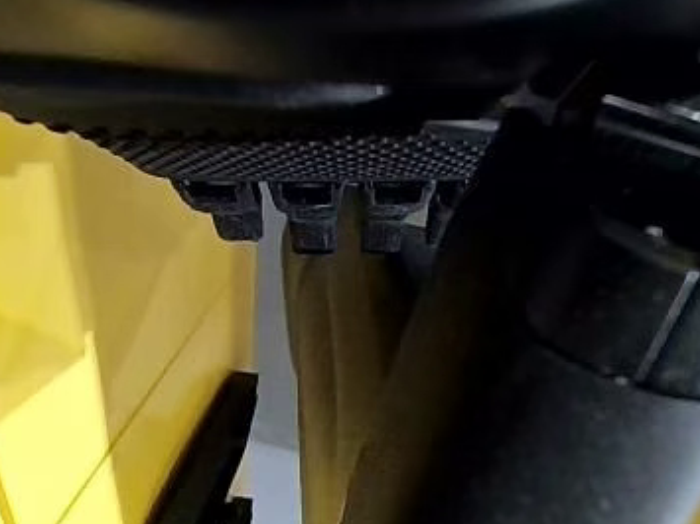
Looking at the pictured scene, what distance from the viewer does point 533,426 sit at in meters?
0.060

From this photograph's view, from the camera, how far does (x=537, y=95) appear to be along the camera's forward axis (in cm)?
5.9

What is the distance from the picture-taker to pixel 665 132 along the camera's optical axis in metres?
0.054

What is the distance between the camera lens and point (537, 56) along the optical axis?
5.5 centimetres

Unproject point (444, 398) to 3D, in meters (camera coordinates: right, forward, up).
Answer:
(0.011, 0.066, -0.016)

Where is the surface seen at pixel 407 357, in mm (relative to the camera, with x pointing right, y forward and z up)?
(7, 74, -12)

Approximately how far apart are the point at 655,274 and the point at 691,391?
0.013 metres

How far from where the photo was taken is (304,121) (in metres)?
0.068

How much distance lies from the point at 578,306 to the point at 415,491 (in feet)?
0.104

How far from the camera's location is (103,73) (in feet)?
0.210

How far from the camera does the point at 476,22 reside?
52 mm

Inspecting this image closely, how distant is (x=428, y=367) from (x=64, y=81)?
2.01 inches

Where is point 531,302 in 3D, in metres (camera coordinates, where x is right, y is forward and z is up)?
(0.018, 0.058, -0.004)

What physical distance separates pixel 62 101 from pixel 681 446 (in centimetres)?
7.6

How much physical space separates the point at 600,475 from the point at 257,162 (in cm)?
6.3

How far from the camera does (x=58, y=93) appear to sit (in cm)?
6.7

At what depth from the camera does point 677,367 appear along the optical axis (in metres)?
0.054

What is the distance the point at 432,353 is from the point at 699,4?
0.136 feet
